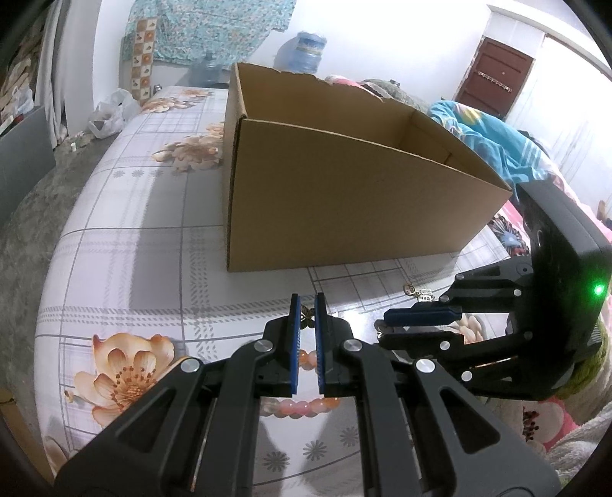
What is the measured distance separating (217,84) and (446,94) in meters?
2.694

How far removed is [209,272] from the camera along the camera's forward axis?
0.161 m

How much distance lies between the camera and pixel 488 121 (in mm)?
605

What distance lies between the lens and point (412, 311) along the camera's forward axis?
15.2 cm

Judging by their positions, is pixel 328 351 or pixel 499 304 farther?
pixel 499 304

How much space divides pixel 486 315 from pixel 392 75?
2580 mm

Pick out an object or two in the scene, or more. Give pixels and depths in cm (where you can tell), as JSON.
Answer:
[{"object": "small butterfly charm", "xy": [307, 318]}, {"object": "box", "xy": [344, 199], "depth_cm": 13.4}, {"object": "sheet", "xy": [126, 245], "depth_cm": 14.8}]

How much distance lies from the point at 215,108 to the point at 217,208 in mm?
304

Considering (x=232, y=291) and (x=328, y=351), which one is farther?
(x=232, y=291)

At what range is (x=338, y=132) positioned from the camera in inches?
12.70

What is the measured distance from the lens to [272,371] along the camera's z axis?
0.229 ft

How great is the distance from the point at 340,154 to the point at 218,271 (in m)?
0.117

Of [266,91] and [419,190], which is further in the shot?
[266,91]

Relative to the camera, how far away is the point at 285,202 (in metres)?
0.125

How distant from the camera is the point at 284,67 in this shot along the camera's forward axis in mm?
1603

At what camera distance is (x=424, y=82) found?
2.005m

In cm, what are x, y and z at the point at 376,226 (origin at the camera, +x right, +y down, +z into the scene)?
(5.0, -1.3, 16.6)

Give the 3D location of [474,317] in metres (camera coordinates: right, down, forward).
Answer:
(0.186, 0.083, 0.205)
